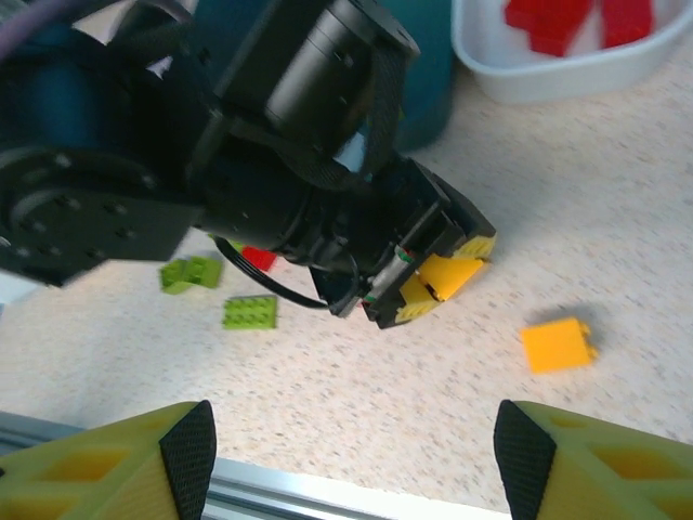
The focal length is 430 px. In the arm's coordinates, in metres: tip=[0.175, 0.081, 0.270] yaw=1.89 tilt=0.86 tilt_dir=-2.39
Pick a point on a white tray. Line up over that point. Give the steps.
White tray: at (541, 81)
Going straight down, the gripper lands at: (509, 401)
Offset right in the picture ≈ 0.057 m
Offset up in the picture ≈ 0.229 m
Picture right, in the arm's axes = (cos(yaw), sin(yaw)) = (cos(1.89), sin(1.89)) = (-0.314, 0.949)
Picture up, in the arm's axes = (-sin(yaw), cos(yaw)) = (-0.949, -0.314)
Move = offset right · picture right + offset up · picture up = 0.057 · (-0.314, 0.949) + 0.229 · (-0.949, -0.314) = (-0.235, -0.018) m
New position = tip + move = (0.175, 0.081) + (-0.235, -0.018) = (-0.060, 0.063) m
Length of the move = √((-0.235)² + (-0.018)²) = 0.236 m
Lined up to begin with (within 0.02 m)? 0.236 ≥ 0.02, so no
